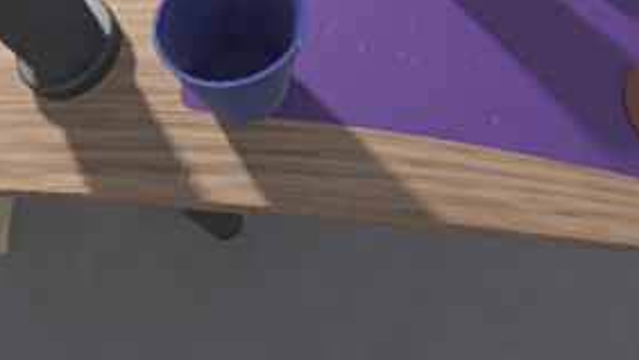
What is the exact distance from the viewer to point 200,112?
1.198 feet

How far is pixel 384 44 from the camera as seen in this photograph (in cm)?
38.3

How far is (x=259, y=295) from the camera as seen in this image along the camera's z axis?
1.176m

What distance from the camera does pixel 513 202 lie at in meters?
0.356

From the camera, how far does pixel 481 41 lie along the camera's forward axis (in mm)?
388

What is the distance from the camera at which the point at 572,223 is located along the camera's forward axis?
35.4cm

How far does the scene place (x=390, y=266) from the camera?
1.204 m

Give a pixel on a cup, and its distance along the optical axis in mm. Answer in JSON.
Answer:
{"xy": [232, 35], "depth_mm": 356}

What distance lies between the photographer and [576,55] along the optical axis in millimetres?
391
